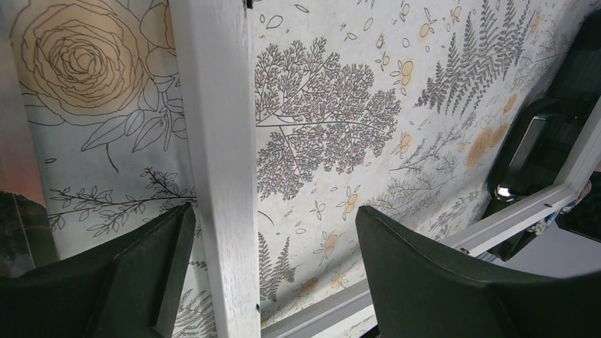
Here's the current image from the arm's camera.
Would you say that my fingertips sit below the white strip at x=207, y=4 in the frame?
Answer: yes
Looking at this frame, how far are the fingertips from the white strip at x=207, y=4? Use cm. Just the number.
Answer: 8.7
